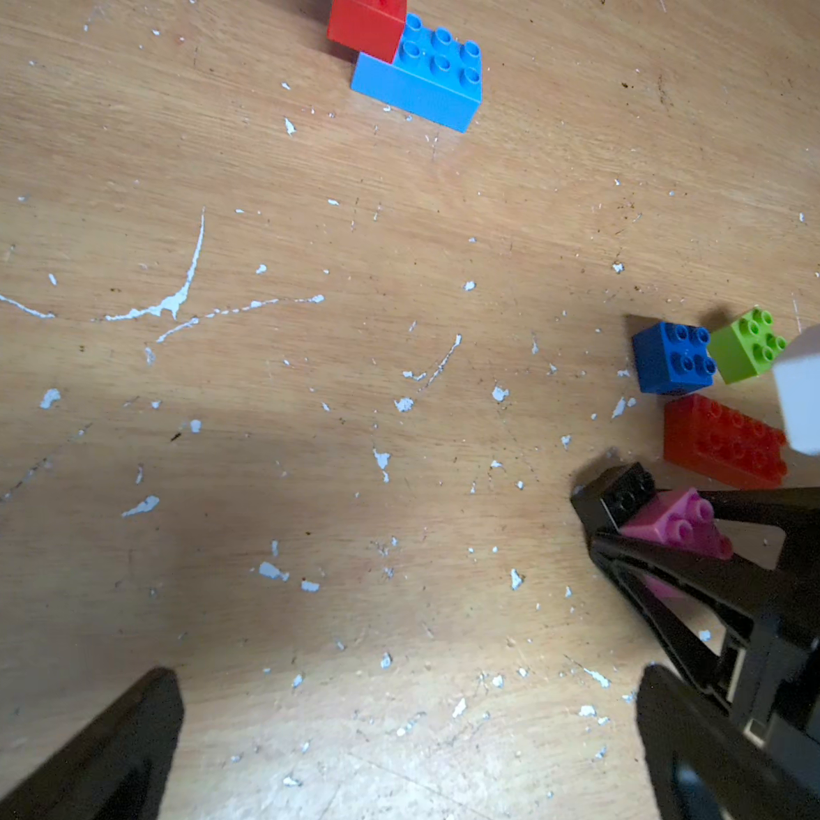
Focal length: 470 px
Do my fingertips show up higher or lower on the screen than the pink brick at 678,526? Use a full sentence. In the image, the fingertips appear lower than the pink brick at 678,526.
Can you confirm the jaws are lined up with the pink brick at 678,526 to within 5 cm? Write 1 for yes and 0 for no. 0
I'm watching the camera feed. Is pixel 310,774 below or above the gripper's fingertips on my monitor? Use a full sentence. In the camera image, pixel 310,774 is below the gripper's fingertips.
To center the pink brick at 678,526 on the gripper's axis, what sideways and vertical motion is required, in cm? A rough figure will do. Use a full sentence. The gripper should go 12 cm to the right and 4 cm down.
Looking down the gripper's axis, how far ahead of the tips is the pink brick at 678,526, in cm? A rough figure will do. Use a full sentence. Along the gripper's pointing direction, the pink brick at 678,526 lies ahead of the fingertips by 9 cm.
